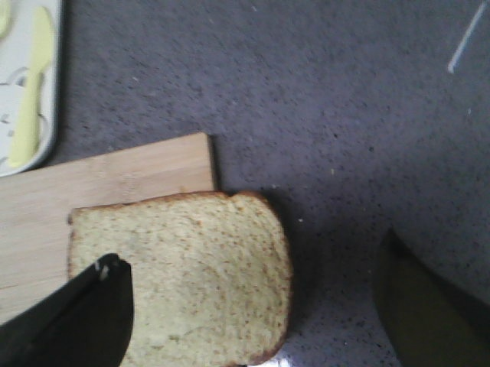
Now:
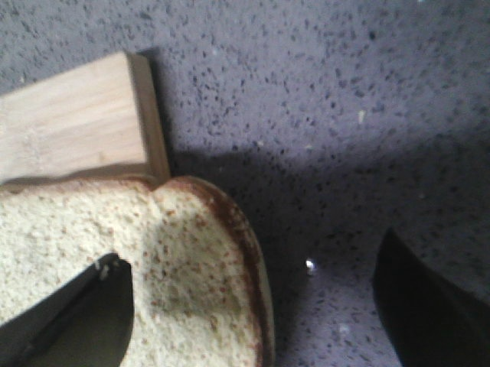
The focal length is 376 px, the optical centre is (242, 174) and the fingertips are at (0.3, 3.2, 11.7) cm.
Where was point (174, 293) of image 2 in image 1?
[240, 254]
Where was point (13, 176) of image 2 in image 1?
[106, 203]
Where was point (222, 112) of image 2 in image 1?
[254, 169]
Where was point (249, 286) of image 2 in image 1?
[286, 243]
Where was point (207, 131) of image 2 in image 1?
[244, 179]
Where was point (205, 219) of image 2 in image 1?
[261, 210]
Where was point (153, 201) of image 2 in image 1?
[231, 202]
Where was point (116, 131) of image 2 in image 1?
[194, 174]
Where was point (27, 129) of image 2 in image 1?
[124, 174]
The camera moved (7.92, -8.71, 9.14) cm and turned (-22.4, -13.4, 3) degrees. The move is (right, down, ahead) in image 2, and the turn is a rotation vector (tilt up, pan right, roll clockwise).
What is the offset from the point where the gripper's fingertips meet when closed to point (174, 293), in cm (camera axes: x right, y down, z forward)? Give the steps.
In image 1: (240, 254)
Lens distortion: small
Corrected for the turn = (240, 254) rotated by (22.4, 13.4, -3) degrees = (331, 102)
Parallax in y = 102 - 293 = -191 px
Pixels from centre = 102 - 174 = -72 px
Depth = (focal length * move down - pixels from centre * move ahead) / parallax = (376 * (-8.71) - (-72) * 9.14) / (-191) = (-3274.96 - (-658.08)) / (-191) = -2616.88 / (-191) = 13.7 cm
Right of the camera = (x - centre x) * depth / focal length = (174 - 242) * 13.7 / 376 = -2.5 cm
Down from the camera = (y - centre y) * depth / focal length = (293 - 174) * 13.7 / 376 = 4.3 cm
From the fingertips = (right, down, depth) - fingertips = (-2.5, 4.3, 13.7) - (0.3, 3.2, 11.7) = (-2.8, 1.1, 2.0) cm
Is that point where the fingertips would close? no
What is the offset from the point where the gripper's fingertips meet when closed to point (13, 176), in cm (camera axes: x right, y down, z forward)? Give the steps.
In image 1: (106, 203)
Lens distortion: small
Corrected for the turn = (106, 203) rotated by (22.4, 13.4, -3) degrees = (194, 59)
Parallax in x = 194 - 13 = 181 px
Pixels from centre = 194 - 242 = -48 px
Depth = (focal length * move right - pixels from centre * move ahead) / parallax = (376 * 7.92 - (-48) * 9.14) / 181 = (2977.92 - (-438.72)) / 181 = 3416.64 / 181 = 18.9 cm
Right of the camera = (x - centre x) * depth / focal length = (13 - 242) * 18.9 / 376 = -11.5 cm
Down from the camera = (y - centre y) * depth / focal length = (176 - 174) * 18.9 / 376 = 0.1 cm
From the fingertips = (right, down, depth) - fingertips = (-11.5, 0.1, 18.9) - (0.3, 3.2, 11.7) = (-11.8, -3.1, 7.2) cm
Is that point where the fingertips would close? no
